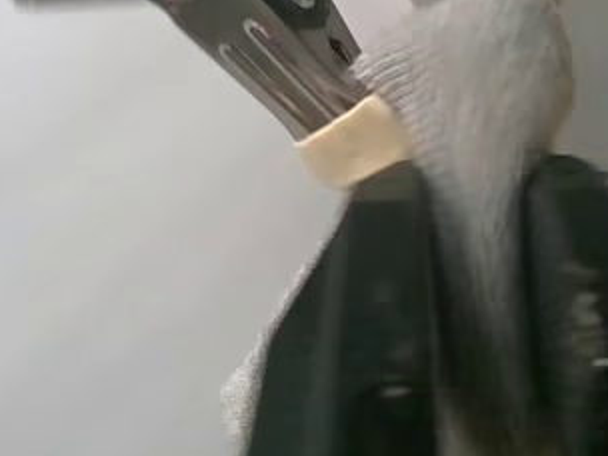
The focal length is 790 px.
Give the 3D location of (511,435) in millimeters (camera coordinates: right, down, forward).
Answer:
(23, 22, 86)

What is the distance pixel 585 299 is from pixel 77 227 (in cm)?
77.6

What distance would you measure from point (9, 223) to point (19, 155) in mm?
64

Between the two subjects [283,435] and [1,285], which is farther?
[1,285]

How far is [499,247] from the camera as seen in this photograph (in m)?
0.09

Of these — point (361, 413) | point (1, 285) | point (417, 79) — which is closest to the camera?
point (361, 413)

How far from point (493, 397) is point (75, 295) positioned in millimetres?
769

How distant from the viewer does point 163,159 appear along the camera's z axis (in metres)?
0.84

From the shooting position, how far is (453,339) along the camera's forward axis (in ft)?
0.29

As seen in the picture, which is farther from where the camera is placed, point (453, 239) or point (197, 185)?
point (197, 185)

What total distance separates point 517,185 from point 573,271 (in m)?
0.02

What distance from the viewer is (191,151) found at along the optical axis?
0.85 metres

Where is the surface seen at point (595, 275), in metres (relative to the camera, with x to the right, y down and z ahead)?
(0.028, 0.005, 0.073)

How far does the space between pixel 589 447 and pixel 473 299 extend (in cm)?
2.5

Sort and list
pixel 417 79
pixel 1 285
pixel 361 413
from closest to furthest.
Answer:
pixel 361 413 < pixel 417 79 < pixel 1 285

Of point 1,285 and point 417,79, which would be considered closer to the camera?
point 417,79

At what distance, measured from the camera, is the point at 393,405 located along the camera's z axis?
7.0cm

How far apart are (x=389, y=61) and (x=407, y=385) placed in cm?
4.6

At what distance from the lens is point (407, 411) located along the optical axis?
0.07 meters

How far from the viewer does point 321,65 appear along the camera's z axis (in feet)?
0.34

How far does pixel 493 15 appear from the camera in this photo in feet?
0.33

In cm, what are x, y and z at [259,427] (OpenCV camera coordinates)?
(-0.4, 1.8, 7.4)

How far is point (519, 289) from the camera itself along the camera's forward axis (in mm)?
87
